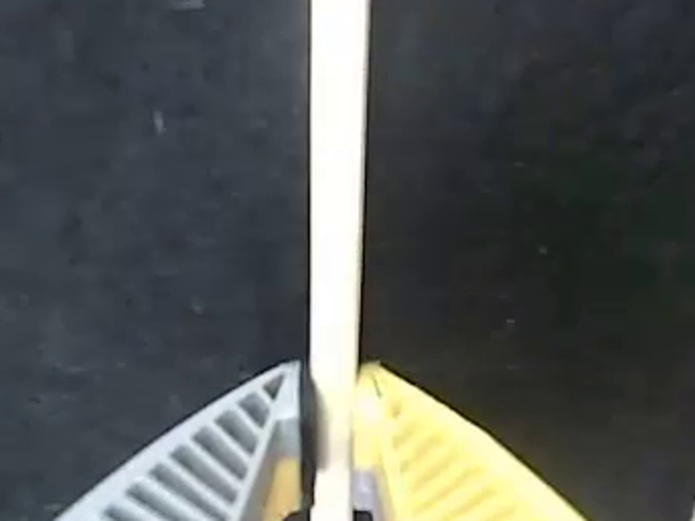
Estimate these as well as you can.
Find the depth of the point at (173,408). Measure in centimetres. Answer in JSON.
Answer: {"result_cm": 11.6}
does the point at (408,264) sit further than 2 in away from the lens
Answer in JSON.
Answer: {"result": true}
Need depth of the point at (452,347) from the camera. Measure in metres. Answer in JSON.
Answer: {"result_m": 0.111}
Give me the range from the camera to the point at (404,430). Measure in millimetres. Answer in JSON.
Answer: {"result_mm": 112}
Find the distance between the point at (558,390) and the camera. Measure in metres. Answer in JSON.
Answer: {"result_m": 0.114}
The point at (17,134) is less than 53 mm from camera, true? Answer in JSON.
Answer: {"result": false}
